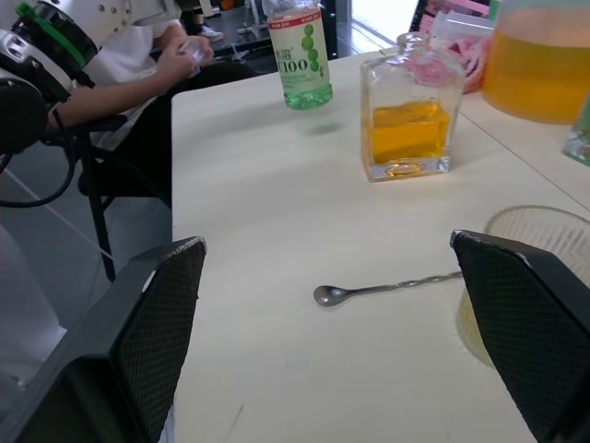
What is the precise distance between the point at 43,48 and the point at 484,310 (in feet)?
1.30

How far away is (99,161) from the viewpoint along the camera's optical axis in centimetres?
100.8

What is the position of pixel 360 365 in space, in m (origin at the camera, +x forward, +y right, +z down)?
(0.254, 0.049, 0.104)

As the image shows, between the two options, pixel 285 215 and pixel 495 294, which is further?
pixel 285 215

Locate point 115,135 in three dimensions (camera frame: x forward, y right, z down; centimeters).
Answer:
(94.5, -46.0, -21.3)

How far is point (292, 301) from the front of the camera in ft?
0.98

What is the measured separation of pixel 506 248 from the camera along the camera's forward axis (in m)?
0.08

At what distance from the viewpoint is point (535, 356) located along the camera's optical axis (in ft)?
0.23

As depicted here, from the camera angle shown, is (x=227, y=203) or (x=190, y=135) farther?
(x=190, y=135)

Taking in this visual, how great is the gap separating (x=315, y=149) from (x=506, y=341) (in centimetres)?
39.8

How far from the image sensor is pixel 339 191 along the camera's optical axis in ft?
1.30

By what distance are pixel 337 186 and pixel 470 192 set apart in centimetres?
13.8

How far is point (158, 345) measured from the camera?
70 millimetres

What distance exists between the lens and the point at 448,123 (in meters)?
0.36

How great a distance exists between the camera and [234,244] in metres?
0.35

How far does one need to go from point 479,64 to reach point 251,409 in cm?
52.4

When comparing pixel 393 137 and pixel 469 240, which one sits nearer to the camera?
pixel 469 240

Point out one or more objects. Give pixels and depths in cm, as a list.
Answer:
- person (138, 65): 92.5 cm
